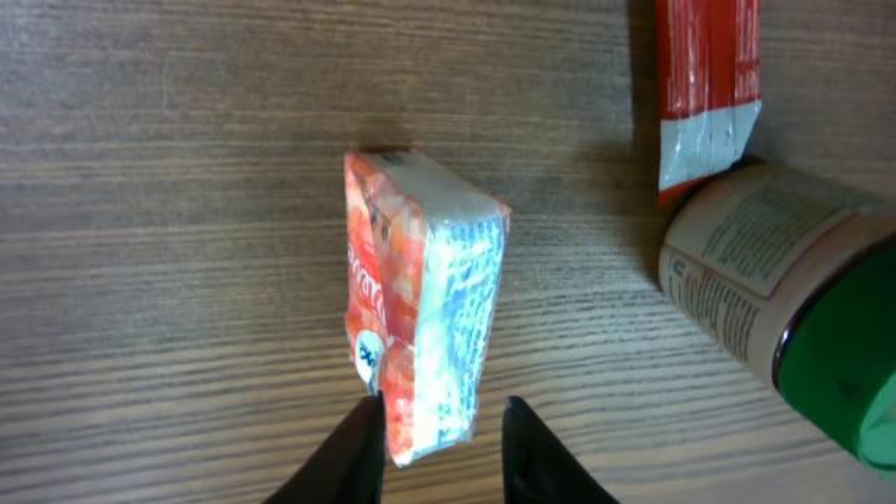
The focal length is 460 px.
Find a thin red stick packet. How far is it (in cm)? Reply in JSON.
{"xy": [707, 28], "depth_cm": 12.9}
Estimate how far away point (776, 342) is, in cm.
12.5
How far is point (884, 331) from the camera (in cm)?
10.4
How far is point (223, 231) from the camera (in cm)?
14.0
